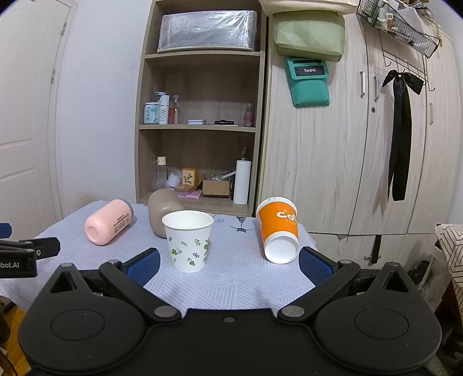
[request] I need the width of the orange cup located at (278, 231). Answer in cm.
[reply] 7.1 centimeters.
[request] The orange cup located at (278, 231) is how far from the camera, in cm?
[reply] 35.5 centimeters.
